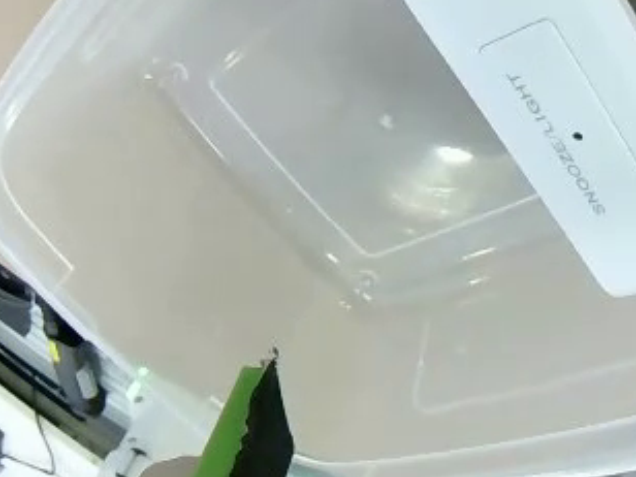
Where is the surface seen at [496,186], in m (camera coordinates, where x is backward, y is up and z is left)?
(-0.297, 0.021, -0.072)

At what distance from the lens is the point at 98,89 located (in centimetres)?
30.7

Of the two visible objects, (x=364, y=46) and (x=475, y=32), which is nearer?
(x=475, y=32)

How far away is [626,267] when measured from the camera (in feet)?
0.672

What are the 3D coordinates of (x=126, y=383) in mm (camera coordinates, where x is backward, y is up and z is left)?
(-888, -176, 235)

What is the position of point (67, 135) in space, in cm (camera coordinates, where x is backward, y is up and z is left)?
(-29.8, 4.0, 10.5)

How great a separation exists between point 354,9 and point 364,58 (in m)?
0.021

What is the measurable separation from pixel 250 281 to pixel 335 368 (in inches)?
2.41

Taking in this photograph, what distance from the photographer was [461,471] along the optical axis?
0.883 feet

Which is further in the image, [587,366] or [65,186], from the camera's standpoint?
[65,186]

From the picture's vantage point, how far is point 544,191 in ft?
0.645

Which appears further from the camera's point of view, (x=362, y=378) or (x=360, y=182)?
(x=362, y=378)

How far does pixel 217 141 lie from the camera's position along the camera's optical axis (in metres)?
0.343

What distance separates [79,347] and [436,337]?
59.7 centimetres

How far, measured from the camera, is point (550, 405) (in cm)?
25.7

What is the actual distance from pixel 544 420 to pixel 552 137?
11.7cm

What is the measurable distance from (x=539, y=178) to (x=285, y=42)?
13.5 cm

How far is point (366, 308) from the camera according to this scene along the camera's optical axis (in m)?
0.377

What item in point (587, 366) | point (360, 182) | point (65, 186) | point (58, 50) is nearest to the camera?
point (58, 50)

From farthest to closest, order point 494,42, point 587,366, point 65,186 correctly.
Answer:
point 65,186 > point 587,366 > point 494,42

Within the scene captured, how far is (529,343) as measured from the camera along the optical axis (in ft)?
0.932

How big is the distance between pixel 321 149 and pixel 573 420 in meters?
0.154

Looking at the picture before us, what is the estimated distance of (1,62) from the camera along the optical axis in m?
0.372
